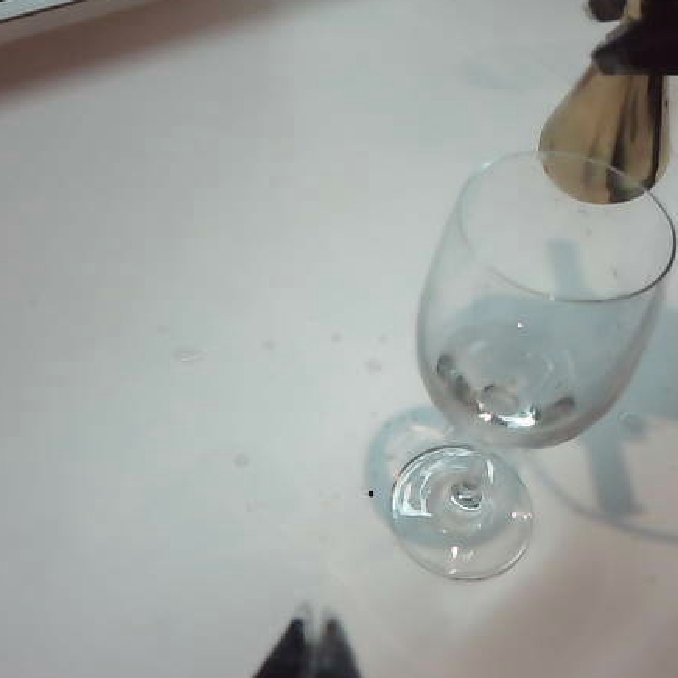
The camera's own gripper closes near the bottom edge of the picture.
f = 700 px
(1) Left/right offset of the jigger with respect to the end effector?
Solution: right: 0.087 metres
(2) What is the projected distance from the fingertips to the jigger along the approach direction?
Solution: 0.196 metres
